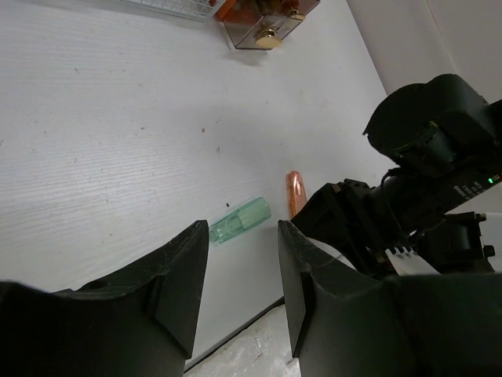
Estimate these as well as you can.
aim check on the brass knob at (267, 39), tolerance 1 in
No
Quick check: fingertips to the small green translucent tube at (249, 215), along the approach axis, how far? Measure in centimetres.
Approx. 11.1 cm
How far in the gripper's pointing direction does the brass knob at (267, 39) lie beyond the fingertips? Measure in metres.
Approx. 0.341 m
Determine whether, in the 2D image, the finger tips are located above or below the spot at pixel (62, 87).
Below
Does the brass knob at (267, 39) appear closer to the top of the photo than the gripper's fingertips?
Yes
